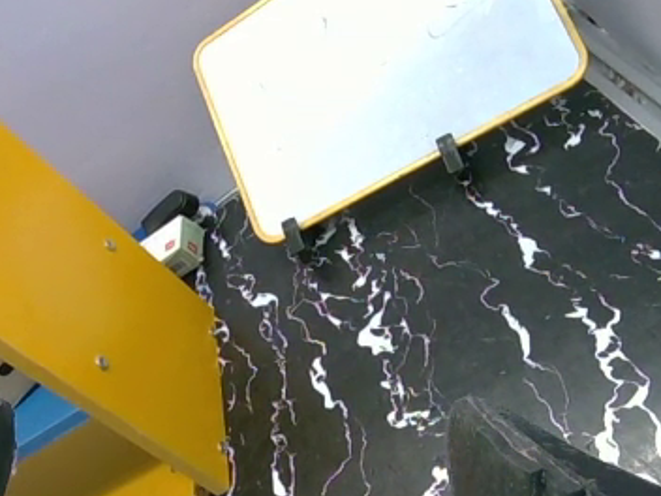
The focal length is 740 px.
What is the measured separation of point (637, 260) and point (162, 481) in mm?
377

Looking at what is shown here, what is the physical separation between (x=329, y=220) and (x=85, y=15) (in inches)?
11.66

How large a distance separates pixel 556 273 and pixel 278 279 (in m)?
0.252

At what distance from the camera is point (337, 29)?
2.142 ft

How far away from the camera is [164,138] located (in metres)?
0.776

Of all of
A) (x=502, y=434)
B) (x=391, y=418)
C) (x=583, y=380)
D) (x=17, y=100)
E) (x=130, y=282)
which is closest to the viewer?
(x=502, y=434)

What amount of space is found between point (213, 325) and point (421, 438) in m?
0.258

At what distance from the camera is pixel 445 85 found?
60.9cm

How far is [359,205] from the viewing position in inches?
26.01

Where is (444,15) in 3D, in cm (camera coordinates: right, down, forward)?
(8.9, -18.2, 61.7)

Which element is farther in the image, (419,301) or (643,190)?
(419,301)

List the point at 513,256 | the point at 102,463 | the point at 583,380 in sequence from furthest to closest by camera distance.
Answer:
1. the point at 102,463
2. the point at 513,256
3. the point at 583,380

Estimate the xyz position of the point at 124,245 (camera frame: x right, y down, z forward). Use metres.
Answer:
(-0.170, -0.002, 0.602)

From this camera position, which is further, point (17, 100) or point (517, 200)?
point (17, 100)

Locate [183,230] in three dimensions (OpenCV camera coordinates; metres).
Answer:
(-0.148, -0.017, 0.737)

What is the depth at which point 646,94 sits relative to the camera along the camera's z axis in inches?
22.13

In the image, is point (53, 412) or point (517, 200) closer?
point (53, 412)

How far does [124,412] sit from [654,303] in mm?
336

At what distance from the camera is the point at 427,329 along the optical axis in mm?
530

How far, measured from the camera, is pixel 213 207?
0.802 meters

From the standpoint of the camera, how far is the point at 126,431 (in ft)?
1.551

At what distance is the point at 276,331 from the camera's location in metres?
0.617

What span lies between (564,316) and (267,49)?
0.359 meters
